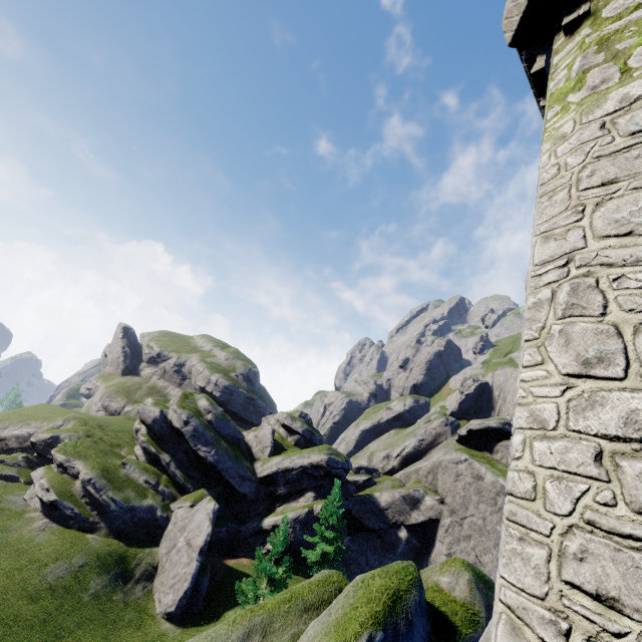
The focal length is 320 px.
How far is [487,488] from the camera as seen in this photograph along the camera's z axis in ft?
119

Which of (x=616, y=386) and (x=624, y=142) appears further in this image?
(x=624, y=142)

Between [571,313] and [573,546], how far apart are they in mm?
1892

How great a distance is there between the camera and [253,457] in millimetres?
44156

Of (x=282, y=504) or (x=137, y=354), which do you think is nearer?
(x=282, y=504)

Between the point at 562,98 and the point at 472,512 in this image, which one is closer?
the point at 562,98

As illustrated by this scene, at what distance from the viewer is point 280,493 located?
39000 mm

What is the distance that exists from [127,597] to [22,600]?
7.62 metres

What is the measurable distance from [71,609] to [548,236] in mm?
37183

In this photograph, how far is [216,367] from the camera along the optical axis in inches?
2719

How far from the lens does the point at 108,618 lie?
82.1 ft

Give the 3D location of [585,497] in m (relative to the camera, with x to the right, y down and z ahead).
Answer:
(1.95, 1.30, 2.37)

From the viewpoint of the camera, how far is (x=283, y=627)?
5.48m

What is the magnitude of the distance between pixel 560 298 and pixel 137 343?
8631 centimetres

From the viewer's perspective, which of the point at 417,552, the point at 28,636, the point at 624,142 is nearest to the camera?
the point at 624,142

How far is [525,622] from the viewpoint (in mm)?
2348

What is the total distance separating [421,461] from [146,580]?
36.6 metres

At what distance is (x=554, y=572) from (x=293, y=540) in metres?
40.3

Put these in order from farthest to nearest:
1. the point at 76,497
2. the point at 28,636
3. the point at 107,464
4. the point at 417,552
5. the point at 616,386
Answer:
the point at 417,552
the point at 107,464
the point at 76,497
the point at 28,636
the point at 616,386

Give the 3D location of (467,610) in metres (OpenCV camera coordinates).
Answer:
(2.77, 5.46, 6.05)

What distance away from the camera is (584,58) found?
428 centimetres

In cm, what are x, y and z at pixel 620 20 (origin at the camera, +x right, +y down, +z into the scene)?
(387, -388, 414)

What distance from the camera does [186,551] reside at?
98.0ft
